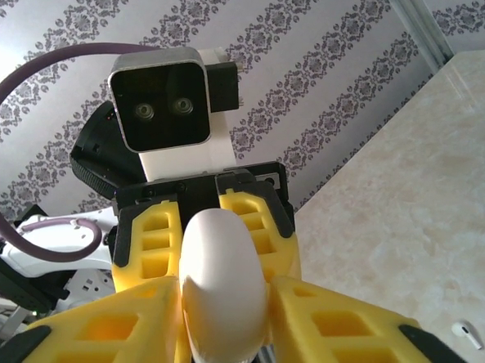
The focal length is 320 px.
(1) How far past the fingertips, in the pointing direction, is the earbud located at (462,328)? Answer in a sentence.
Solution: The gripper's remaining advance to be level with the earbud located at (462,328) is 183 millimetres.
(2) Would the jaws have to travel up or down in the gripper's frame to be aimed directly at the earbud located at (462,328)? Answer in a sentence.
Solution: To aim directly at the earbud located at (462,328), the end effector must shift, in its own frame, down.
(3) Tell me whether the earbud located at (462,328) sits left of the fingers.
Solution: No.
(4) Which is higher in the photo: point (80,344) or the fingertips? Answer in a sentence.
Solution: The fingertips are higher in the photo.
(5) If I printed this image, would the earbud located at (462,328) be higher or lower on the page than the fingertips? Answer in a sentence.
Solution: The earbud located at (462,328) is lower in the image.
